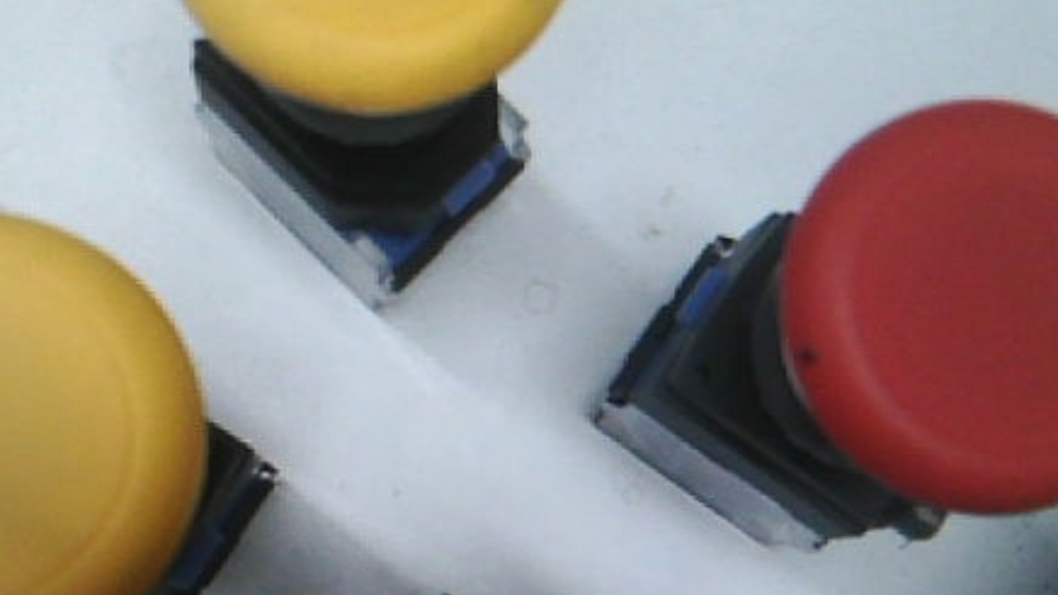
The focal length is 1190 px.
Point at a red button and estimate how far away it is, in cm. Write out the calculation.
Pixel: (983, 280)
Endpoints: (985, 103), (985, 511)
Size in pixels = 511 - 103 = 408 px
Real size ≈ 3.7 cm
Depth = focal length * real size / size in pixels = 1190 * 3.7 / 408 = 10.8 cm
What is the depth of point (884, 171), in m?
0.108
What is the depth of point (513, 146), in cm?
16.1
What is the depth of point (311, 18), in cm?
10.3
